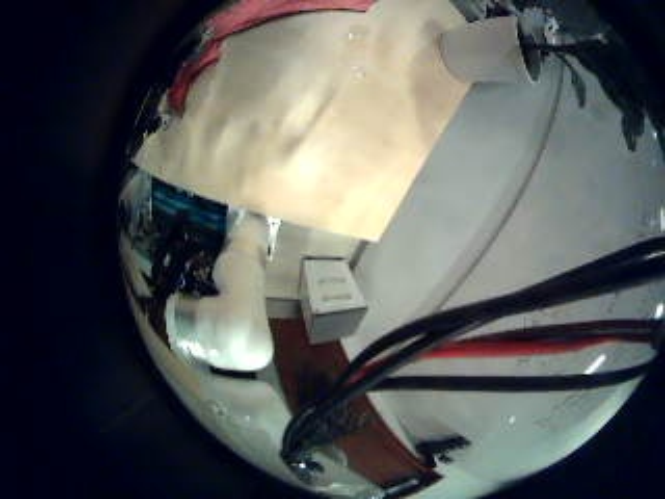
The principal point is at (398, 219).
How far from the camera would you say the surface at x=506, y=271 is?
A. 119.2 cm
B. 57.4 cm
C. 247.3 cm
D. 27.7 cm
B.
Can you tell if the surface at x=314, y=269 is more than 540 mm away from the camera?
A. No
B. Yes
B.
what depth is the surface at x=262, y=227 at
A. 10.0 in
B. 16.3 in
A.
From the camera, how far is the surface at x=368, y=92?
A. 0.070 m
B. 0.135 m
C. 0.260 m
C.
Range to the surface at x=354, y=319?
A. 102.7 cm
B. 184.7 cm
A.
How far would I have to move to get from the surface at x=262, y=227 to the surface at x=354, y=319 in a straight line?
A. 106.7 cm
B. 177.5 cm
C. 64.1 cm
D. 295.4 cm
A.
